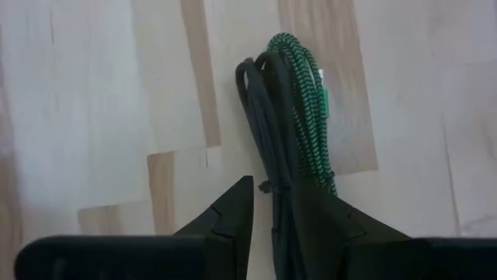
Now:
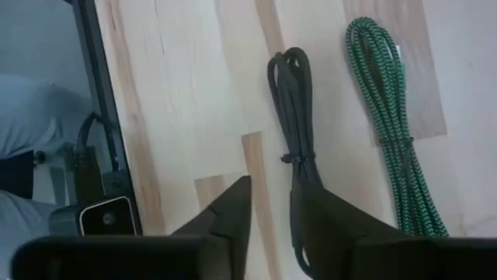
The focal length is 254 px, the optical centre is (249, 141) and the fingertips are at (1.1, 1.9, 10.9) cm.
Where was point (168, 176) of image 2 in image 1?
[38, 203]
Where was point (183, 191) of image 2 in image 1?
[60, 225]
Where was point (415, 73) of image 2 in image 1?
[349, 101]
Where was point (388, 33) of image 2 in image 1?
[311, 54]
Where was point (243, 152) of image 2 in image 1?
[148, 175]
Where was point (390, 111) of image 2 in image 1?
[310, 141]
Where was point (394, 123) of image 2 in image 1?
[315, 154]
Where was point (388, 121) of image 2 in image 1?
[309, 152]
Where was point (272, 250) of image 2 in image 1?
out of view
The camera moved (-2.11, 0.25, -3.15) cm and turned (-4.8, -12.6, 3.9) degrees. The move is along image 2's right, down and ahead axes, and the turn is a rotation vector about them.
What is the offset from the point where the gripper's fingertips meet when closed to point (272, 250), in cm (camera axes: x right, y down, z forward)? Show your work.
In image 1: out of view, so can't triangulate
Depth by eye: about 18.6 cm
Right of the camera = (x - centre x) * depth / focal length = (272 - 249) * 18.6 / 254 = 1.7 cm
Down from the camera = (y - centre y) * depth / focal length = (250 - 141) * 18.6 / 254 = 8.0 cm
From the fingertips = (right, down, depth) - fingertips = (1.7, 8.0, 18.6) - (1.1, 1.9, 10.9) = (0.6, 6.1, 7.7) cm
If I closed now, would that point be between the fingertips? no
